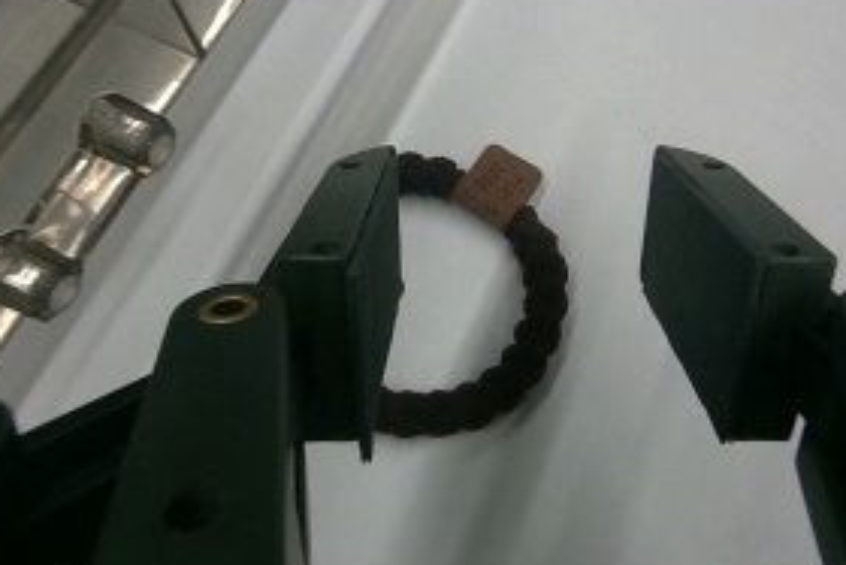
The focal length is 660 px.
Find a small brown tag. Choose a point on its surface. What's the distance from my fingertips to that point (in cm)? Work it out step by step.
Where the fingertips would meet: pixel (535, 235), depth ≈ 11.2 cm
Small brown tag: pixel (503, 182), depth ≈ 14.1 cm
Forward = object depth - fingertip depth = 14.1 - 11.2 = 2.9 cm
Right of the fingertips ≈ -0.4 cm
Down from the fingertips ≈ -1.1 cm
Straight-line distance = sqrt(forward^2 + right^2 + down^2) = sqrt(2.9^2 + (-0.4)^2 + (-1.1)^2) = 3.1 cm
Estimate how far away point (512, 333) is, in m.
0.133
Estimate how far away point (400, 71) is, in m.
0.156
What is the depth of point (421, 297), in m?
0.136
